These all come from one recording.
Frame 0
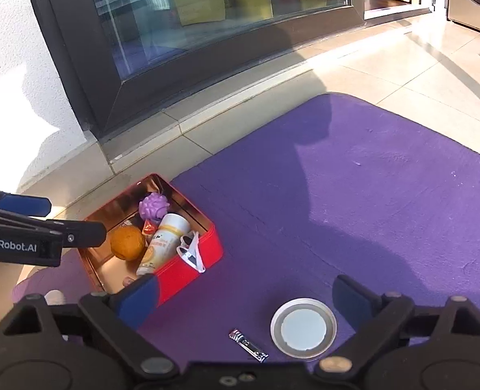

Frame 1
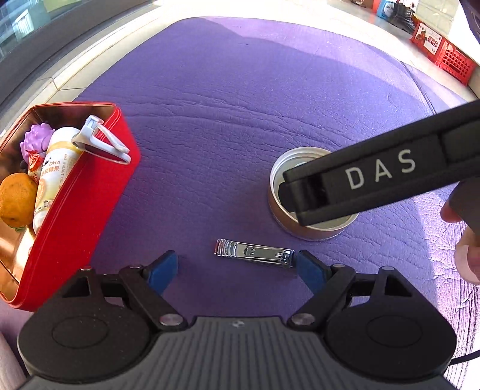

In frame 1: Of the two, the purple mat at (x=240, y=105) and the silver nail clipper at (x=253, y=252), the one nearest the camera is the silver nail clipper.
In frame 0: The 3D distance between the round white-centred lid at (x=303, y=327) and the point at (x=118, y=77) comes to 25.6 inches.
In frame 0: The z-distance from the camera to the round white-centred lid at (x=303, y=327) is 12.6 inches.
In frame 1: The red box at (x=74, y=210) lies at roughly 5.2 inches from the camera.
